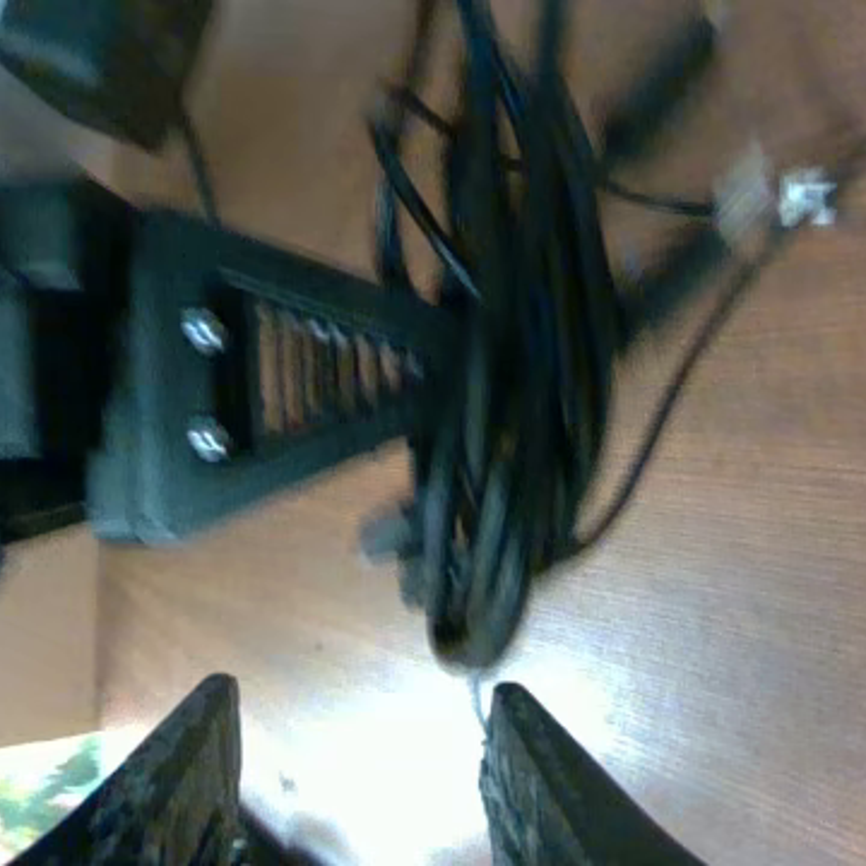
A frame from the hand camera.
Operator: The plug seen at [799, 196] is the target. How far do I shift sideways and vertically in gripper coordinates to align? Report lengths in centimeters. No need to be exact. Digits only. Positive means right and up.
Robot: (13, 4)
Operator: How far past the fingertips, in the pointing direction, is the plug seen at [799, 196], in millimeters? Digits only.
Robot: 169
